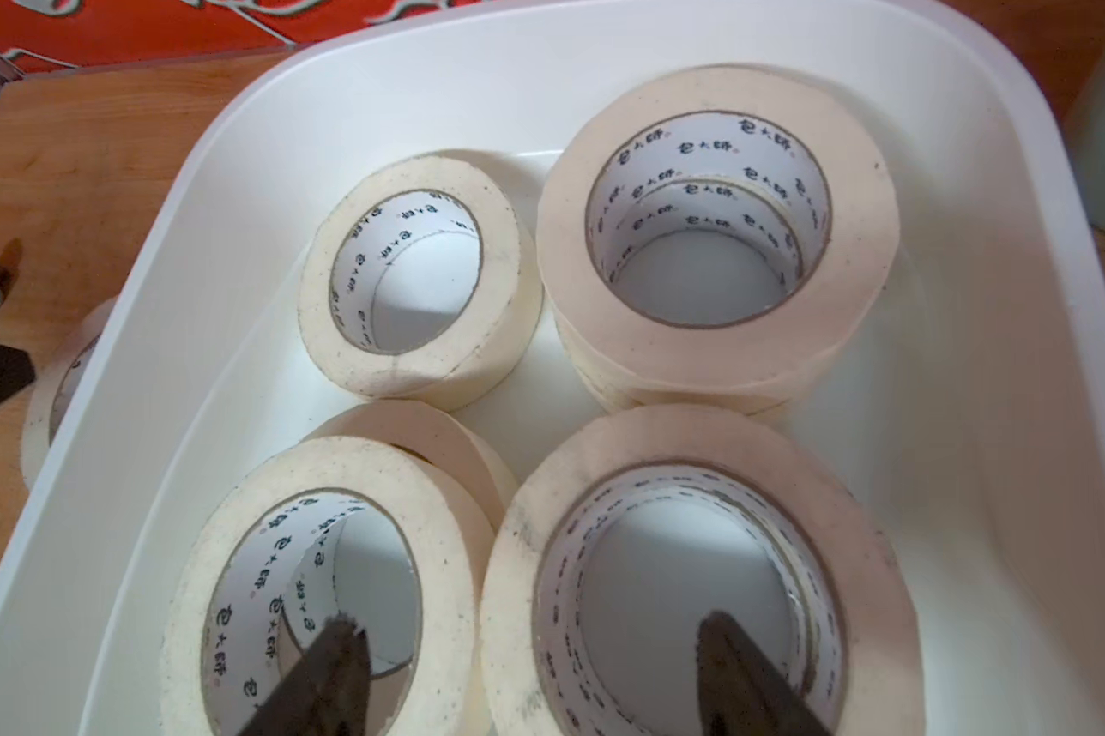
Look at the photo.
Tell me how wide the art tape located at column 725, row 150 is.
A. 7 centimeters
B. 12 centimeters
C. 19 centimeters
D. 31 centimeters
Answer: B
